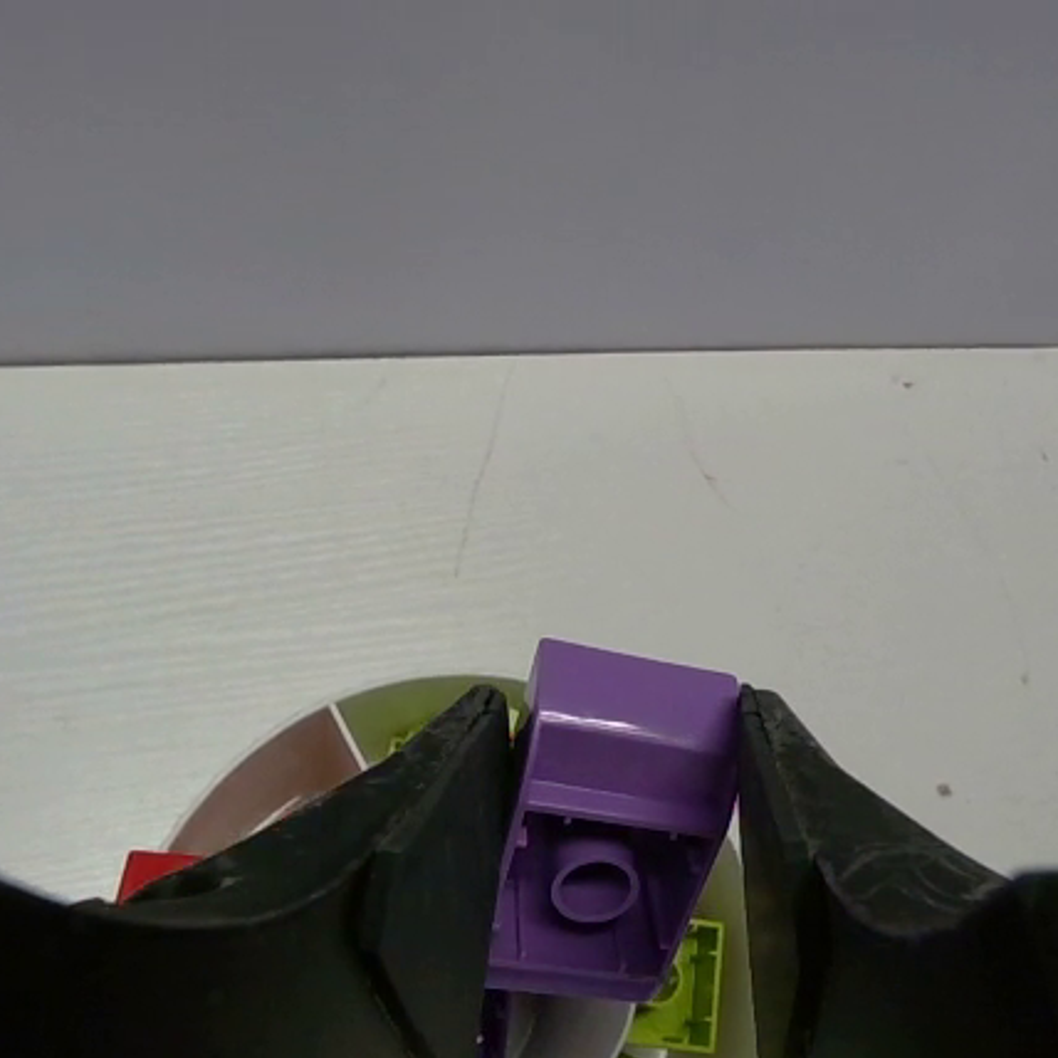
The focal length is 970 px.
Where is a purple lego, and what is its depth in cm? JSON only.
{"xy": [621, 802], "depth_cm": 13.8}
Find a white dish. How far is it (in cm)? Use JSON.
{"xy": [260, 779], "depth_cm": 22.9}
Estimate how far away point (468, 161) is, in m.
0.316
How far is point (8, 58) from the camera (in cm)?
24.7
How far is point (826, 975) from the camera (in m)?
0.064
